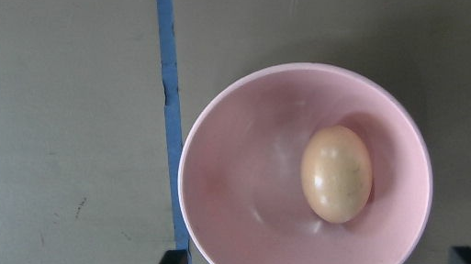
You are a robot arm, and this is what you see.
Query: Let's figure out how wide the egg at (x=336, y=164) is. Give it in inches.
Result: 1.6 inches
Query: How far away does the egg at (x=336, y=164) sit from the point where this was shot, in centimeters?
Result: 24.5 centimeters
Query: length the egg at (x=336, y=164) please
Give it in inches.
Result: 2.3 inches
